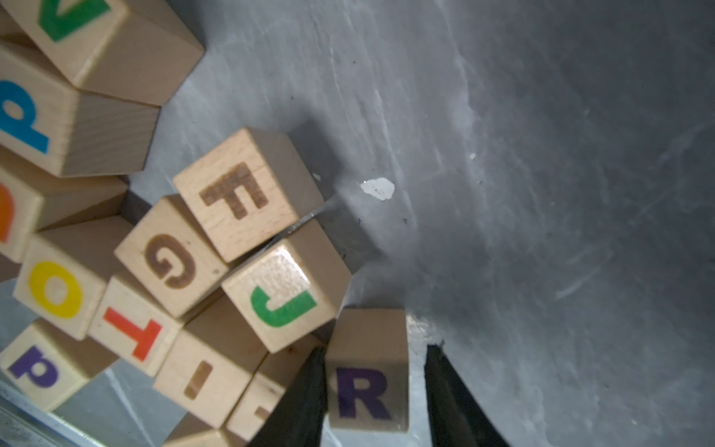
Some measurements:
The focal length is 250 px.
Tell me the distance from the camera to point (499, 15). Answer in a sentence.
That's 8.6 cm.
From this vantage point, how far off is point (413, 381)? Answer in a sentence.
Point (413, 381) sits about 11.9 cm away.
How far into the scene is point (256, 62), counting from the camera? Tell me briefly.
Somewhere near 9.5 cm.
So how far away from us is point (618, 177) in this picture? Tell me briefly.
9.3 cm, roughly.
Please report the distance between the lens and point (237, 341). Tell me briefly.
Maybe 9.6 cm.
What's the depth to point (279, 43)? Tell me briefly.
9.3 cm or so.
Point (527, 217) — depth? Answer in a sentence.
It's about 9.9 cm away.
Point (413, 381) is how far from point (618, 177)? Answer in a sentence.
It's about 11.5 cm.
